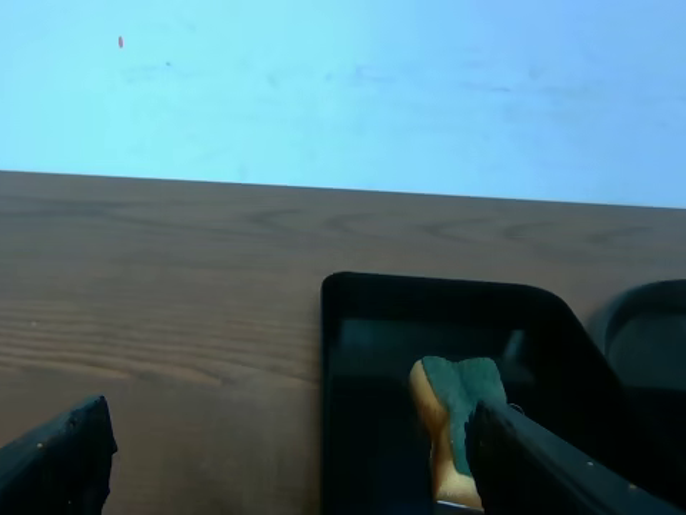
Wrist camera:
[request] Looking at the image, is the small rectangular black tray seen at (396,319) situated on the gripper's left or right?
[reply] right
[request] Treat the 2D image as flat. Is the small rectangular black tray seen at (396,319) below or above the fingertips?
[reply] above
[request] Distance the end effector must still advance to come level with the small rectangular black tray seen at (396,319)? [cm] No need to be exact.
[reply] ~25 centimeters
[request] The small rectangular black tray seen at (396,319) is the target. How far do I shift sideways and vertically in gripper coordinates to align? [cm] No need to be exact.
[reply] right 9 centimeters; down 14 centimeters
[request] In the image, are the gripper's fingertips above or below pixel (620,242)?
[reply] below
